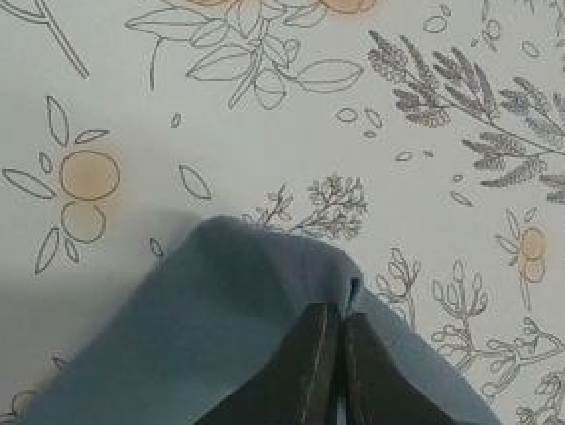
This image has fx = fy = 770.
<question>the surface at (558, 404) vs the surface at (359, 128), which is further away</question>
<answer>The surface at (558, 404) sits farther back.</answer>
<question>Work out how far the surface at (351, 44) is from the camera's viewpoint.</question>
<answer>The depth is 8.1 in.</answer>
<question>Depth of the surface at (504, 38) from the viewer?</question>
<answer>Around 9.2 in.</answer>
<question>For this image, is the surface at (514, 380) less than 5.3 in away from the camera? True or false?</question>
<answer>false</answer>
<question>Which of the surface at (526, 319) and the surface at (152, 48) is at the greater distance from the camera?</question>
<answer>It's the surface at (526, 319).</answer>
<question>What distance is there between the surface at (514, 380) and the surface at (359, 128)?</question>
<answer>Best guess: 3.7 in.</answer>
<question>how far between the surface at (152, 48) and the surface at (526, 319)</question>
<answer>Roughly 5.5 in.</answer>
